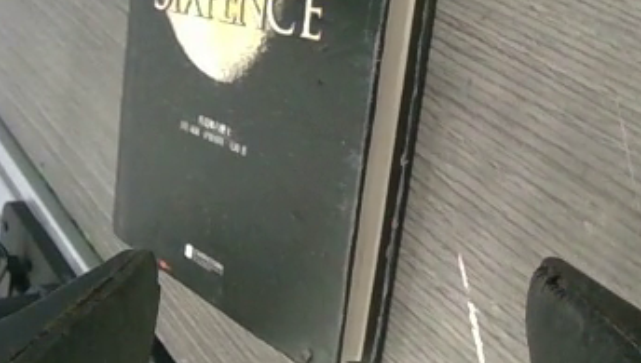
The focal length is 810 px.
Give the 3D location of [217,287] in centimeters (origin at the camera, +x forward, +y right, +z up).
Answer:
(27.9, -3.5, -3.6)

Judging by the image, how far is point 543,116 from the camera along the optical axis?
0.634ft

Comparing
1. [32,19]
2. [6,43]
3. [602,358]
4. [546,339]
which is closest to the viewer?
[602,358]

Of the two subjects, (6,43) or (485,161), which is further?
(6,43)

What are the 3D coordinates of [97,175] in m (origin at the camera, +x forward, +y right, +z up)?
(0.392, -0.106, 0.003)

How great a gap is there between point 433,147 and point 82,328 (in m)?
0.131

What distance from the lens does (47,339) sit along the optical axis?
10.1 cm

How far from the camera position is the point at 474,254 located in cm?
21.3

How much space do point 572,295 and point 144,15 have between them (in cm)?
23.4

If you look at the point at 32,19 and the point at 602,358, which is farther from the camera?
the point at 32,19

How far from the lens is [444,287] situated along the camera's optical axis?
22.1cm

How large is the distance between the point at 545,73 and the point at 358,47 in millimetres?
52

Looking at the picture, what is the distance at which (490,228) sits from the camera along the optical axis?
20.8cm

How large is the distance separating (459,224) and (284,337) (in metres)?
0.070

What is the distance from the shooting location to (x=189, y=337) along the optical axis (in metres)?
0.334

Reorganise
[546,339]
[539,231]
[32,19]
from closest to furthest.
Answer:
[546,339] → [539,231] → [32,19]

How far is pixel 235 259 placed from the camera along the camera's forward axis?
269mm

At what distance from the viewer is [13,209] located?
46.0 centimetres

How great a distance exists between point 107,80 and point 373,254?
0.659 feet

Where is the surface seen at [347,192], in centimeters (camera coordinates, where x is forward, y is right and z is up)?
(22.5, 0.8, -0.3)

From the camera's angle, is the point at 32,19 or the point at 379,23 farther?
the point at 32,19

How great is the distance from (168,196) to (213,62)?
59 millimetres

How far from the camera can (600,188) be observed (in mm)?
182
